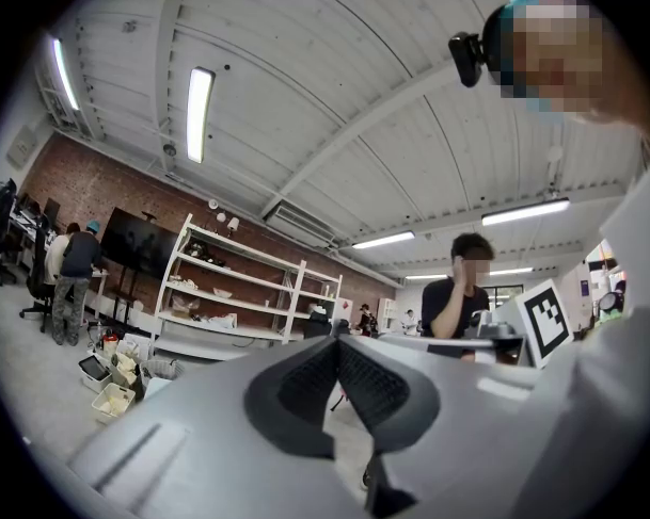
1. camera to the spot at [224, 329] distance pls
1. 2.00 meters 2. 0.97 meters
1
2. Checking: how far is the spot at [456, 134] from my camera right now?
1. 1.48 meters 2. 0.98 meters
2
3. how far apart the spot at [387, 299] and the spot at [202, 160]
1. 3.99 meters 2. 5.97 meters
2
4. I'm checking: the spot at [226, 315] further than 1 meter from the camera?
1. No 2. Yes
2
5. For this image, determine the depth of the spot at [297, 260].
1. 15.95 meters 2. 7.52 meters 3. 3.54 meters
3
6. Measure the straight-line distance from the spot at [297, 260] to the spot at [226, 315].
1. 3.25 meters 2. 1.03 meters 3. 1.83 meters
3
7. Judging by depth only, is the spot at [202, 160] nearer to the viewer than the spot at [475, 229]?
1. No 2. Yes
2
